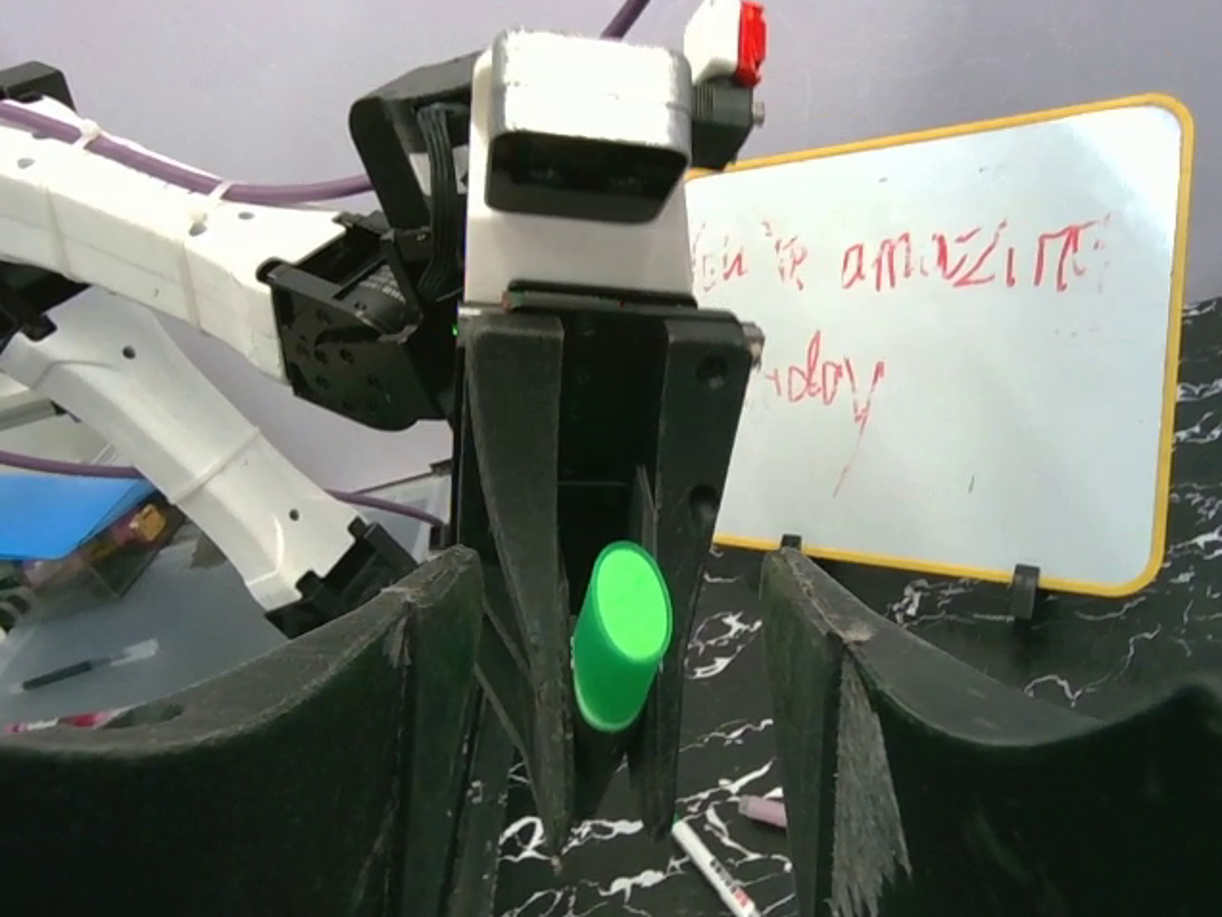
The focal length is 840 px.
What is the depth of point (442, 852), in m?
0.12
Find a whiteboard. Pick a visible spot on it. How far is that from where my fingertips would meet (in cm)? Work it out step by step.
Where the fingertips would meet: at (616, 563), depth ≈ 14.9 cm
Whiteboard: at (950, 264), depth ≈ 51.6 cm
Ahead = object depth - fingertip depth = 51.6 - 14.9 = 36.7 cm
Right of the fingertips ≈ 18.8 cm
Down from the fingertips ≈ -14.2 cm
Total distance = sqrt(ahead^2 + right^2 + down^2) = sqrt(36.7^2 + 18.8^2 + (-14.2)^2) = 43.6 cm
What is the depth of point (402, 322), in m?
0.30
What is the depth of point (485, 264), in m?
0.21
